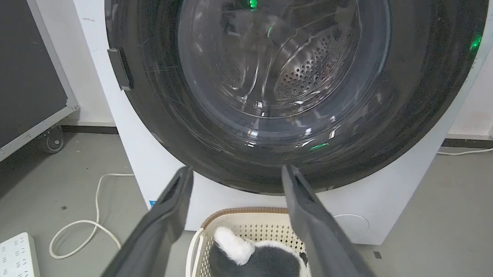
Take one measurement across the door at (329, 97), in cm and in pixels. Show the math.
Real span ~ 47.7 cm
Edge pixels: (128, 97), (455, 97)
Span in pixels = 455 - 128 = 327 px
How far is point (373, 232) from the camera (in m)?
0.537
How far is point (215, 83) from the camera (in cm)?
39.1
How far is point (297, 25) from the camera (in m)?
0.330
